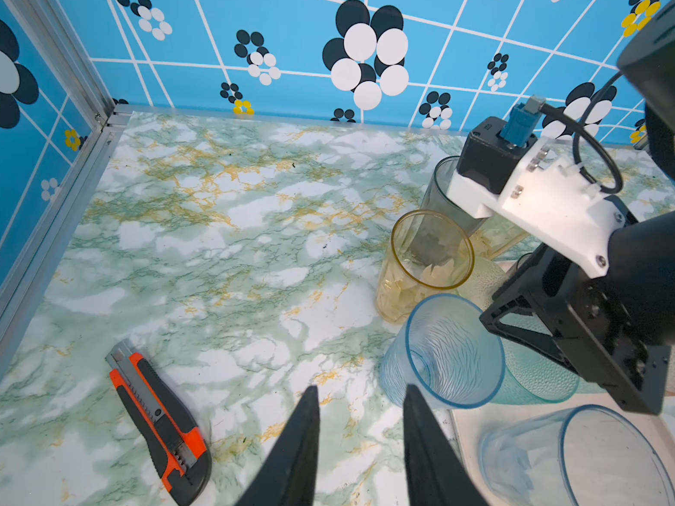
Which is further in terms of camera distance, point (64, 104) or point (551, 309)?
point (64, 104)

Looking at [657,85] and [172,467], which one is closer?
[657,85]

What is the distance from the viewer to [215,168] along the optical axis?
472 mm

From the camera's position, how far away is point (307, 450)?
3.09 inches

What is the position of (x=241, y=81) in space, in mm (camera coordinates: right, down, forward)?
(-171, -289, 516)

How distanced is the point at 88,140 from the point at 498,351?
0.687 m

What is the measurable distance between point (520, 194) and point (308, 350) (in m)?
0.282

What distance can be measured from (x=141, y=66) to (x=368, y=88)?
0.390 meters

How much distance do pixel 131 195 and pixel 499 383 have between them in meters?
0.498

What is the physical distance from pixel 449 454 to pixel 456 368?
26.0cm

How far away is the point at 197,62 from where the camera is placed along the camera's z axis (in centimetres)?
48.9

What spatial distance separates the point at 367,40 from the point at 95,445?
1.963ft

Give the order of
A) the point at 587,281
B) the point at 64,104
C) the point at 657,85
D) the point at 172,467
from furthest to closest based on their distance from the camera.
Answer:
the point at 64,104 → the point at 172,467 → the point at 587,281 → the point at 657,85

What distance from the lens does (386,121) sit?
59.3 cm

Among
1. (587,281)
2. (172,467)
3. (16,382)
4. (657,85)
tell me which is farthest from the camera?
(16,382)

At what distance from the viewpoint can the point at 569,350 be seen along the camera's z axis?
0.457ft

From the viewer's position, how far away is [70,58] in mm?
457

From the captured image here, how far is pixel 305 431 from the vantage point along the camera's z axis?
7.6cm

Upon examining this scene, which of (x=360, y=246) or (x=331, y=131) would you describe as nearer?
(x=360, y=246)

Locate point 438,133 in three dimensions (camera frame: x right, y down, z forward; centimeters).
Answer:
(21.2, -23.4, 57.4)

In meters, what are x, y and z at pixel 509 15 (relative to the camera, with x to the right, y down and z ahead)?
(0.290, -0.374, 0.440)

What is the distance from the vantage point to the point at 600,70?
0.516 metres

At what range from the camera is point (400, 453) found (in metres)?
0.316
